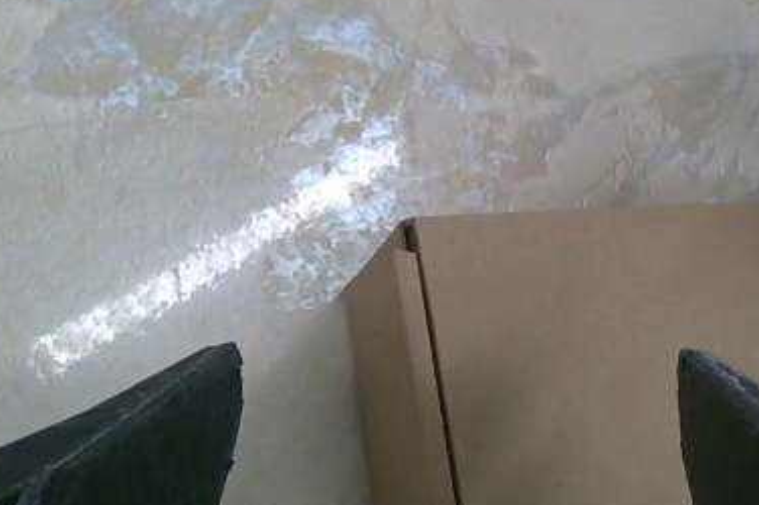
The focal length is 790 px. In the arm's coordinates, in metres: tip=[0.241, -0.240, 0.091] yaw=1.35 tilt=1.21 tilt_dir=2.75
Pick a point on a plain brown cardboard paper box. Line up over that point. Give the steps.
Plain brown cardboard paper box: pixel (519, 340)
Spot straight below the gripper: (392, 390)
Gap right in the picture ≈ 0.028 m
Gap up in the picture ≈ 0.012 m
Picture right, in the arm's axes = (cos(yaw), sin(yaw)) = (cos(1.35), sin(1.35)) = (0.219, 0.976)
Picture up, in the arm's axes = (-sin(yaw), cos(yaw)) = (-0.976, 0.219)
Move = gap right × picture right + gap up × picture up = 0.028 × (0.219, 0.976) + 0.012 × (-0.976, 0.219) = (-0.006, 0.030) m
Target = tip + move = (0.241, -0.240) + (-0.006, 0.030) = (0.235, -0.210) m
Length of the move = √((-0.006)² + 0.030²) = 0.031 m
Lined up already (within 0.02 m)? 0.031 ≥ 0.02, so no
